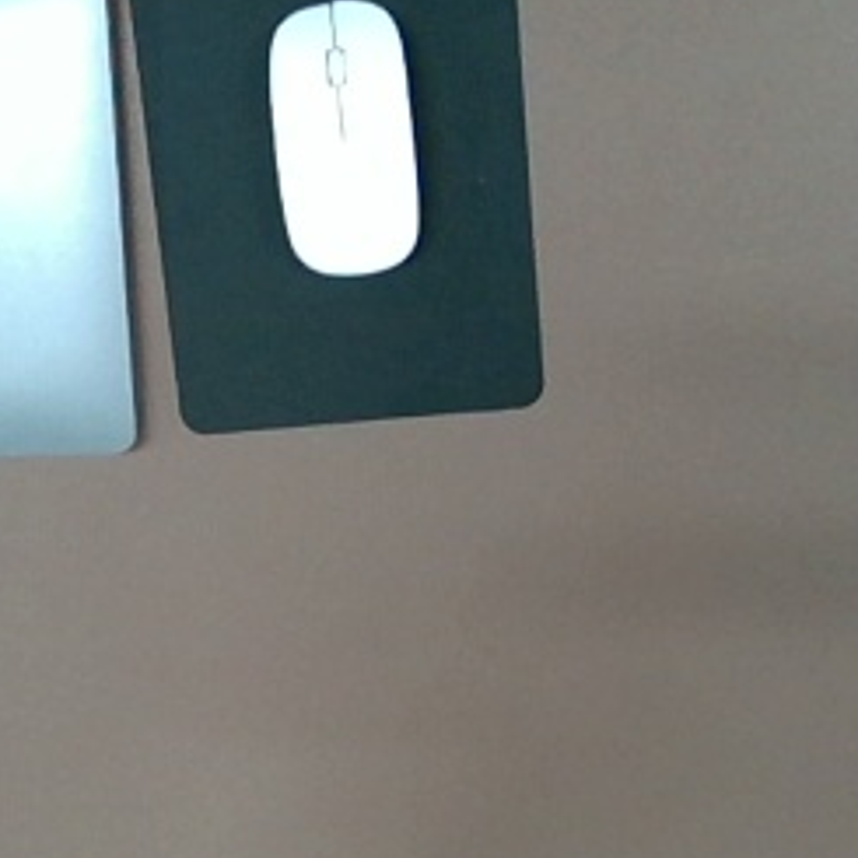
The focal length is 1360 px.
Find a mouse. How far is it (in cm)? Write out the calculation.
Location: (348, 187)
Edges: (330, 2), (357, 274)
Apparent span = sqrt((357 - 330)^2 + (274 - 2)^2) = 273 px
True span ≈ 11.3 cm
Distance = focal length * true span / apparent span = 1360 * 11.3 / 273 = 56.3 cm
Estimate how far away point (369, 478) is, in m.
0.620
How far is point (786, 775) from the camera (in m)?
0.643
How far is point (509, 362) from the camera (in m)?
0.605
